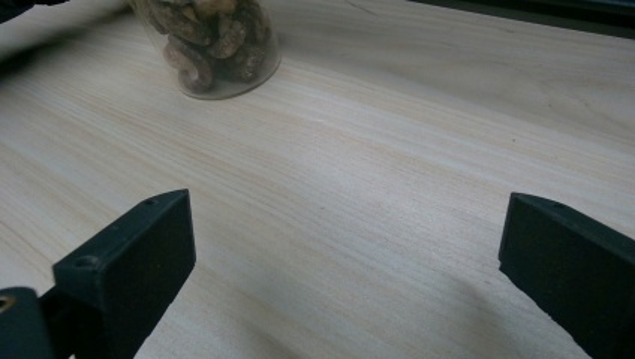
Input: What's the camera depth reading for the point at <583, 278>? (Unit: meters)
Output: 0.07
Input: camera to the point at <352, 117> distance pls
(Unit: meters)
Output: 0.16
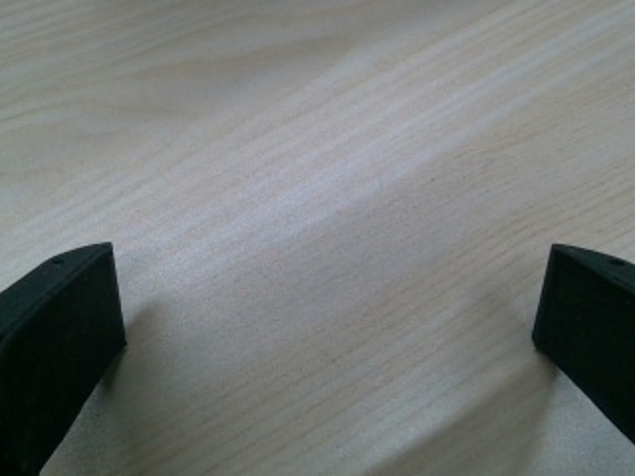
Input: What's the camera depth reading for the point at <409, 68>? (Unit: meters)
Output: 0.14
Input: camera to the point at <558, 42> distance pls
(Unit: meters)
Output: 0.15
